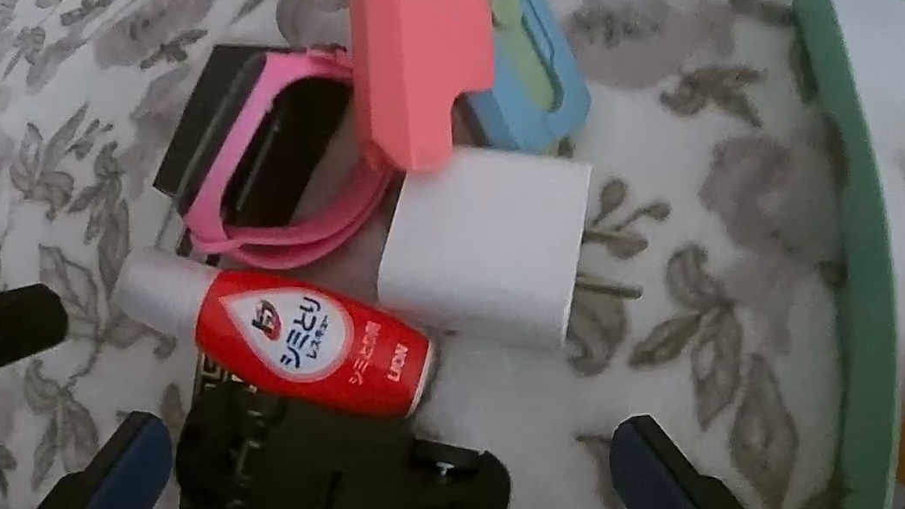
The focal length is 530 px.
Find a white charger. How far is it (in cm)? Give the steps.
Location: (484, 242)
Edges: (391, 225), (578, 258)
Size in the image = sqrt((578 - 391)^2 + (258 - 225)^2) = 190 px
Actual size ≈ 4.1 cm
Depth = focal length * actual size / size in the image = 530 * 4.1 / 190 = 11.4 cm
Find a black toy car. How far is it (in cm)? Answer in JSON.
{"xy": [364, 499], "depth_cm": 10.2}
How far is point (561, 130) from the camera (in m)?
0.131
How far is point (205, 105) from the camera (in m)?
0.150
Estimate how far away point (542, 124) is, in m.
0.129
